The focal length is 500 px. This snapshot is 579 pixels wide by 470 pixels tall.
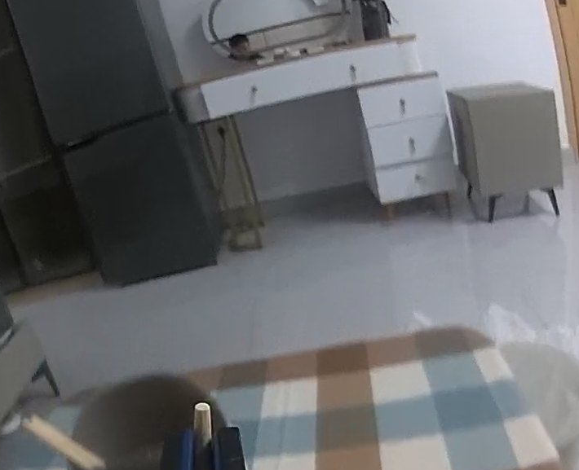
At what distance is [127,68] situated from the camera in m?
1.68

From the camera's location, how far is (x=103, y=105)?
1712 mm

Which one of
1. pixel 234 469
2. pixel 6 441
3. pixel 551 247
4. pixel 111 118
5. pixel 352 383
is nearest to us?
pixel 234 469

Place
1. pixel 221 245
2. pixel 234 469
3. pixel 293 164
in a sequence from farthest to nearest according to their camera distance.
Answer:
pixel 293 164 > pixel 221 245 > pixel 234 469

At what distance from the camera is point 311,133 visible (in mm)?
2333

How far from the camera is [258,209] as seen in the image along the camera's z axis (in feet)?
7.77

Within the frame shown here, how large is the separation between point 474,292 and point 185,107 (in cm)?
119.1

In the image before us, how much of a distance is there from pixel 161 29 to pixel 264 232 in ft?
3.23

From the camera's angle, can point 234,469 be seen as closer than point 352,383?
Yes

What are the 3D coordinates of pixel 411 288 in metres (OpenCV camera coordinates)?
(0.363, 0.150, 1.457)

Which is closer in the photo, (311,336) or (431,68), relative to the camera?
(311,336)

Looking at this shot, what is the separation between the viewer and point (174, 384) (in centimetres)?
29.9

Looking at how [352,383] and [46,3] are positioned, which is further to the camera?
[46,3]

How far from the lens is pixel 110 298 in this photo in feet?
6.15

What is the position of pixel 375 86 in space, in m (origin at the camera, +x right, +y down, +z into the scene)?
(0.331, -0.555, 1.809)

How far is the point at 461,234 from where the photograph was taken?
69.67 inches

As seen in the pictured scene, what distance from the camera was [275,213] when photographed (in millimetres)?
2384

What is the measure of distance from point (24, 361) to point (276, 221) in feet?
4.52

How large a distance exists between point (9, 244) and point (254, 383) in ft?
6.09

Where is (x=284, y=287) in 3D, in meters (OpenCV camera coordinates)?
(-0.017, 0.171, 1.647)

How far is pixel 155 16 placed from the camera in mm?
1887

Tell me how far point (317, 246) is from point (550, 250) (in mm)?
874

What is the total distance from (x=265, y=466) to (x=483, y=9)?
2.32 metres
